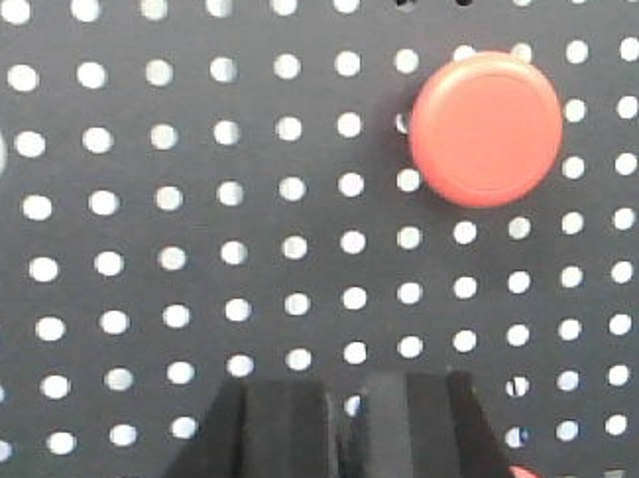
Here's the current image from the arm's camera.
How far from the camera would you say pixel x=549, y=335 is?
28.1 cm
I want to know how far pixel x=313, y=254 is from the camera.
26.0 cm
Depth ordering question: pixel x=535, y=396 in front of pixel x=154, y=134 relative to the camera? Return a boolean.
false
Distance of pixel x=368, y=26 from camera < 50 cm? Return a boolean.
true
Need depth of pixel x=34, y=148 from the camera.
23.8 cm
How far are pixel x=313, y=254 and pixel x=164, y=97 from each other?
5.7 cm
